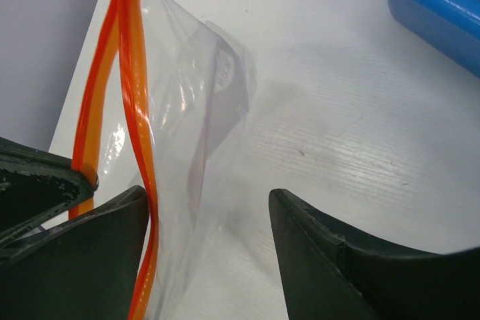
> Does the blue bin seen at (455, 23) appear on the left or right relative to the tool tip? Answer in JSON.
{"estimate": "right"}
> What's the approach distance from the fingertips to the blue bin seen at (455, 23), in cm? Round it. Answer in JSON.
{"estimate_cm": 11}
